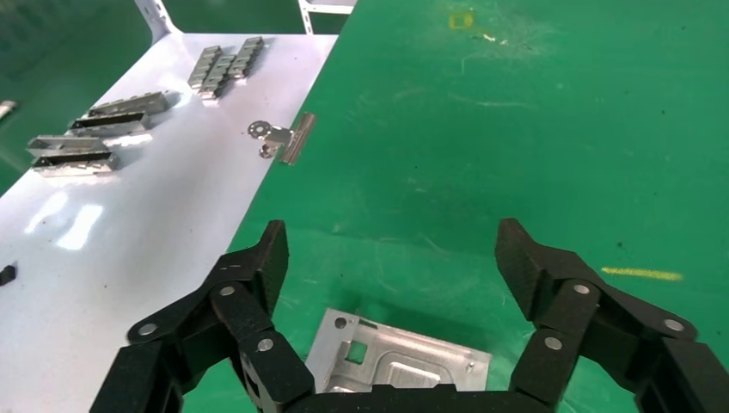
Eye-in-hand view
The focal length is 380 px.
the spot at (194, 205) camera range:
0.511 metres
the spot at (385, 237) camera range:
0.304 metres
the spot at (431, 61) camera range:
0.449 metres
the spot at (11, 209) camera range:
0.557 metres
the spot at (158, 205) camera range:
0.518 metres
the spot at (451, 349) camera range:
0.241 metres
